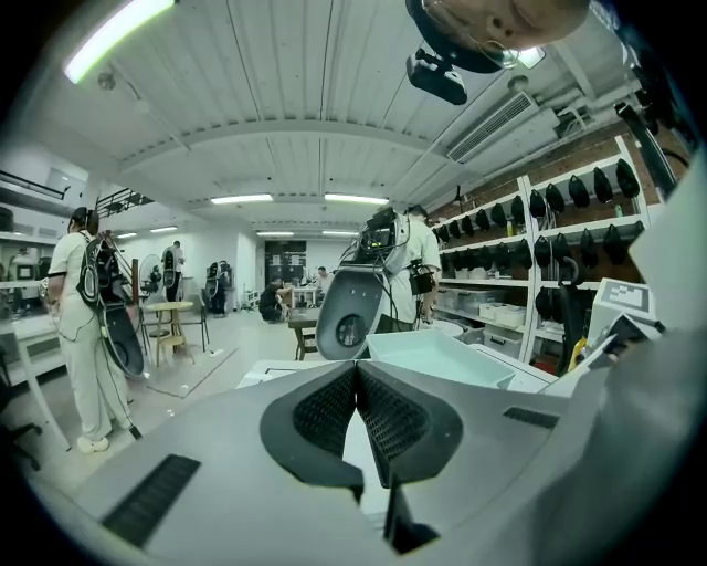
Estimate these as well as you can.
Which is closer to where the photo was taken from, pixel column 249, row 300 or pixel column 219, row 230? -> Pixel column 219, row 230
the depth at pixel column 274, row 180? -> ~305 cm
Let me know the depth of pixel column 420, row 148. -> ~193 cm
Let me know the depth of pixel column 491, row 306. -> ~168 cm
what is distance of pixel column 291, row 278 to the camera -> ~504 cm
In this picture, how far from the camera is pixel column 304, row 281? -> ~514 cm
